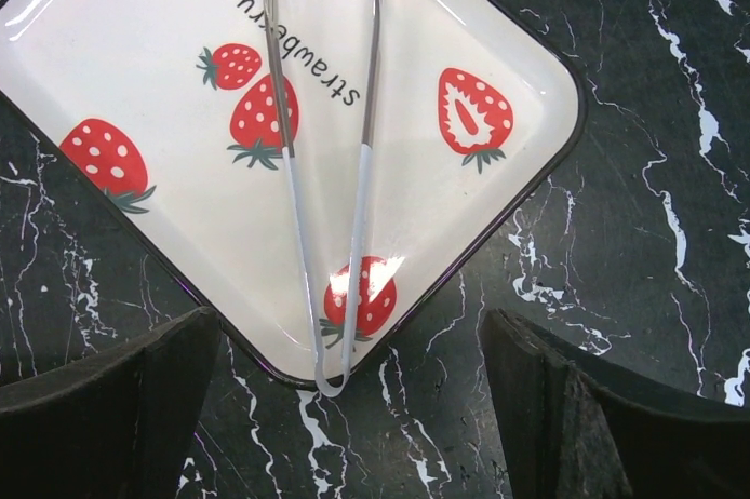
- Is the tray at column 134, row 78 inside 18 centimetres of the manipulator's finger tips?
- no
